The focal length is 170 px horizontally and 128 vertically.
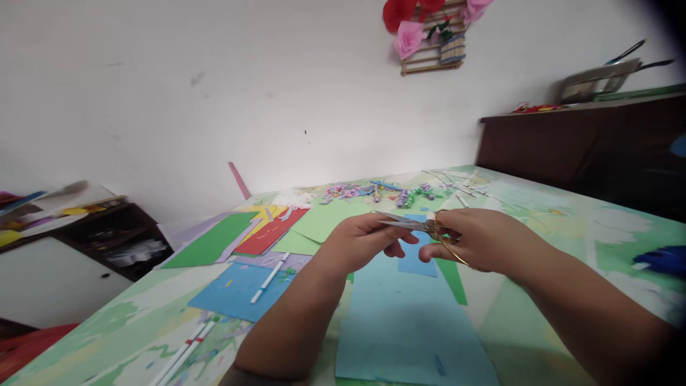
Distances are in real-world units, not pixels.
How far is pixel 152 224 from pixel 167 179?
613mm

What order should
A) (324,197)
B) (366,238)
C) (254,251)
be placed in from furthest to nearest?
1. (324,197)
2. (254,251)
3. (366,238)

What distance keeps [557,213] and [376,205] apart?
0.47m

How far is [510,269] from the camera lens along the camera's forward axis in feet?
0.48

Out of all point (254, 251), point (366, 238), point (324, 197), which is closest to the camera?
point (366, 238)

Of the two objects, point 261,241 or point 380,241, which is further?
point 261,241

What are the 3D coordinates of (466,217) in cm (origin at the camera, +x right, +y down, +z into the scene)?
(12.2, 3.2, 16.9)

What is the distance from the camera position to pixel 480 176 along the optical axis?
2.304 ft

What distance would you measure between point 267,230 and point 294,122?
0.63 m

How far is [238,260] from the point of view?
443 millimetres

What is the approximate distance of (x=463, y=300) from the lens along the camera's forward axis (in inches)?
10.44

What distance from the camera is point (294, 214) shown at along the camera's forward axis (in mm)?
631

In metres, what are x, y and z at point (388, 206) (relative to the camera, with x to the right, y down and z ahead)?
(0.150, 0.056, 0.578)

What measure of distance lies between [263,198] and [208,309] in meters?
0.64

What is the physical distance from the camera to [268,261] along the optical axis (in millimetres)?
421

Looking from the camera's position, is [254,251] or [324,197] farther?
[324,197]

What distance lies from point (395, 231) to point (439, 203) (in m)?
0.48

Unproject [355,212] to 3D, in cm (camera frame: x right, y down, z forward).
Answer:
(3.4, 8.6, 58.8)

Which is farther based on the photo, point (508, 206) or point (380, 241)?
point (508, 206)

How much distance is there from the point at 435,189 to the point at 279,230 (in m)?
0.59

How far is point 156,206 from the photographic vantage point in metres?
1.13

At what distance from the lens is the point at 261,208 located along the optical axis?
0.75 metres

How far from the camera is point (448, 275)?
306 millimetres
